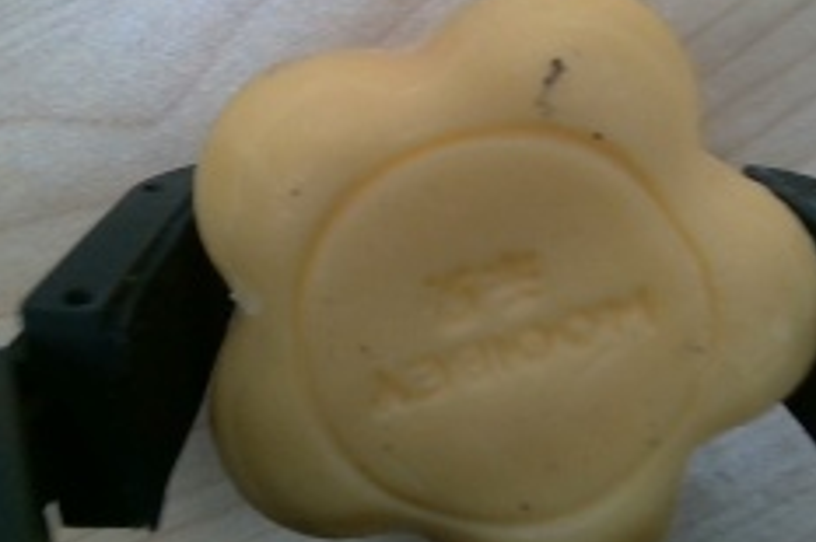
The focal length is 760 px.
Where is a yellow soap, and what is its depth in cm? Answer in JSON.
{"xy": [530, 288], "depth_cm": 6.2}
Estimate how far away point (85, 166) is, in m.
0.105
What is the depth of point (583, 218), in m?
0.061
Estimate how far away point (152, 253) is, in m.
0.072
